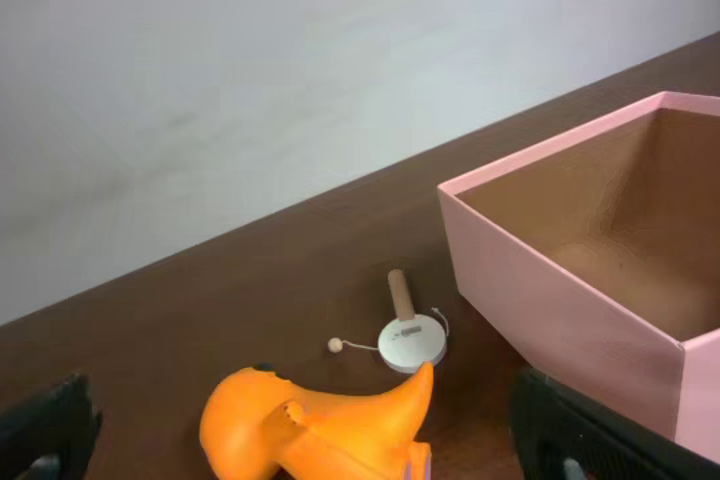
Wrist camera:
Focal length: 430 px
1. Quick one: left or right to back the gripper off from the white disc at (414, 339)?
Left
2. The box at (588, 222) right of hand?
Yes
3. Moving the orange toy at (324, 435) horizontally to reach the box at (588, 222): right or left?
Right
4. To reach the white disc at (414, 339), which is stationary, would the orange toy at (324, 435) move closer to the camera or farther from the camera?
Farther
5. Does sliding the orange toy at (324, 435) across to the box at (588, 222) bring it closer to the camera or take it farther from the camera?
Farther
6. Relative to the orange toy at (324, 435), is the box at (588, 222) up or down in the image?
Up
